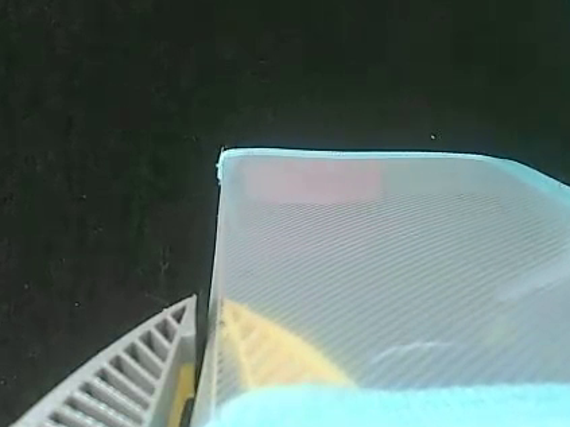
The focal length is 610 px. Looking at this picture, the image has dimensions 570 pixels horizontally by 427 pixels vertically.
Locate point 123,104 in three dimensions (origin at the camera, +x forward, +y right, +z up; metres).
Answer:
(0.340, -0.090, 0.061)

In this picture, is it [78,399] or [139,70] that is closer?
[78,399]

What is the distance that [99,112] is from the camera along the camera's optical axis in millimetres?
339

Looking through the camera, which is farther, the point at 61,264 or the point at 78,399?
the point at 61,264

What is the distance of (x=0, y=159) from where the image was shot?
0.332 meters

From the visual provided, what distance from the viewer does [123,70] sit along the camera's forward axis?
34.3 centimetres

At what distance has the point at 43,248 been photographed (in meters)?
0.327

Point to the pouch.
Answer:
[414,276]

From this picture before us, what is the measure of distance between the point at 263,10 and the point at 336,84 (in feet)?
0.194

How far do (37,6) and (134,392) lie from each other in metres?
0.306

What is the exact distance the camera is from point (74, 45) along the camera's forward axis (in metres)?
0.343

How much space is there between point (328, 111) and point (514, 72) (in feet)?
0.343

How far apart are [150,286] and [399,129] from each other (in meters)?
0.161

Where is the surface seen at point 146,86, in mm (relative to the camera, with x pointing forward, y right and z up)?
(343, -78, 71)

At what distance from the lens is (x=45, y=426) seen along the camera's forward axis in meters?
0.091

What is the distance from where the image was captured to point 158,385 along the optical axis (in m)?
0.103

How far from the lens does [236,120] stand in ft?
1.122
